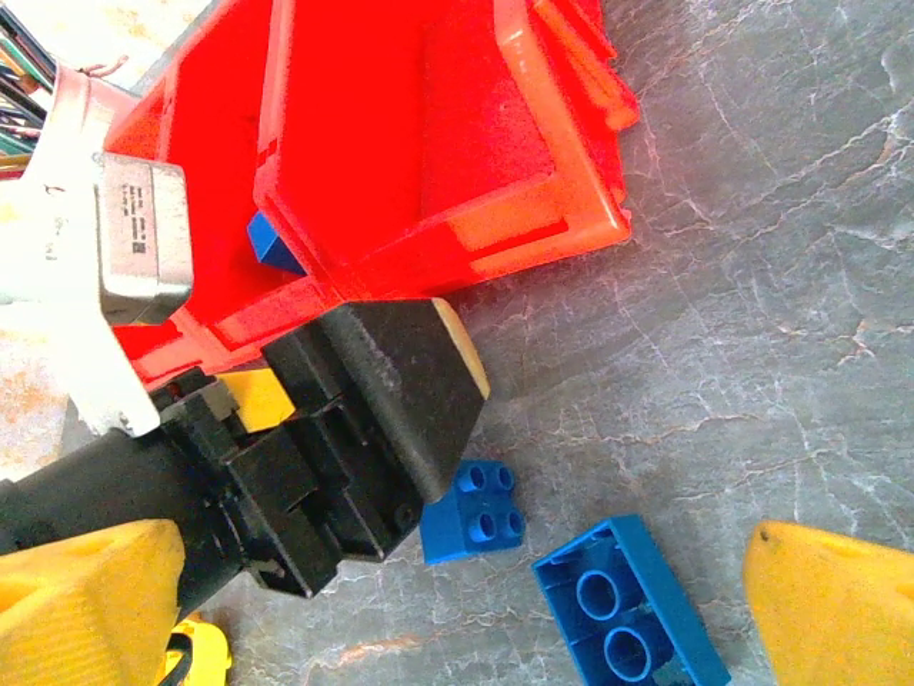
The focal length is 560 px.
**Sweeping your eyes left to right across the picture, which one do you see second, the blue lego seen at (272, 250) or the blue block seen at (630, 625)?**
the blue block

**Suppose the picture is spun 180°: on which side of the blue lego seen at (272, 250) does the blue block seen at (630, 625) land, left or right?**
left

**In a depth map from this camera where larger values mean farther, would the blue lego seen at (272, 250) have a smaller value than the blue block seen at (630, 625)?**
no

